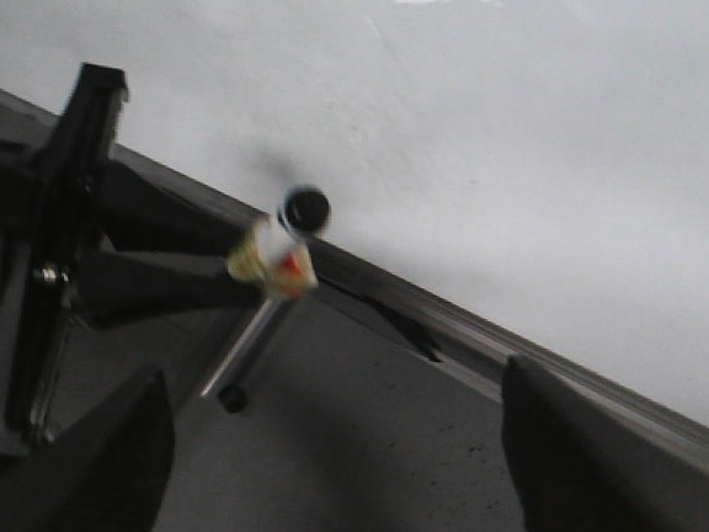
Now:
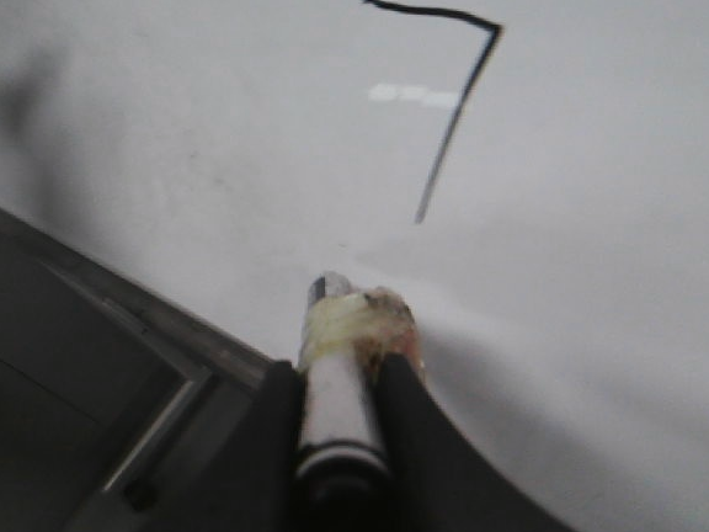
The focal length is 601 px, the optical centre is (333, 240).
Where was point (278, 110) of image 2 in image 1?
[409, 72]
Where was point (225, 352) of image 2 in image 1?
[357, 274]
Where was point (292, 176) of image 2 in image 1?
[421, 128]
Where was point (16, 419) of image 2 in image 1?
[124, 333]
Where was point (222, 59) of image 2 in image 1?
[354, 27]
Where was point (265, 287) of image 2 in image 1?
[394, 221]
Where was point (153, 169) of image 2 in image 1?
[285, 121]
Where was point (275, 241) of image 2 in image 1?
[404, 183]
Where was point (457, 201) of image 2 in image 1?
[576, 150]
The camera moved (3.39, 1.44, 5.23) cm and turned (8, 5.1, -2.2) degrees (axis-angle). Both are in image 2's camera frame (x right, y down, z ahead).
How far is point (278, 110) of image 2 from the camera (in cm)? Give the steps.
In image 1: (409, 72)
Lens distortion: small
Without the rotation = (409, 72) rotated by (-8, -5.1, 2.2) degrees = (358, 162)
Parallax in x = 358 − 278 = 80 px
Pixels from centre = 358 − 333 = 25 px
Depth = (focal length × move right − pixels from centre × move ahead) / parallax = (601 × 3.39 − 25 × 5.23) / 80 = (2037.39 − 130.75) / 80 = 1906.64 / 80 = 23.8 cm
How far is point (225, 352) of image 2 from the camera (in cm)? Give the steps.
In image 1: (357, 274)
Lens distortion: small
Without the rotation = (357, 274) rotated by (-8, -5.1, 2.2) degrees = (300, 359)
Parallax in x = 300 − 225 = 75 px
Pixels from centre = 300 − 333 = -33 px
Depth = (focal length × move right − pixels from centre × move ahead) / parallax = (601 × 3.39 − (-33) × 5.23) / 75 = (2037.39 − (-172.59)) / 75 = 2209.98 / 75 = 29.5 cm
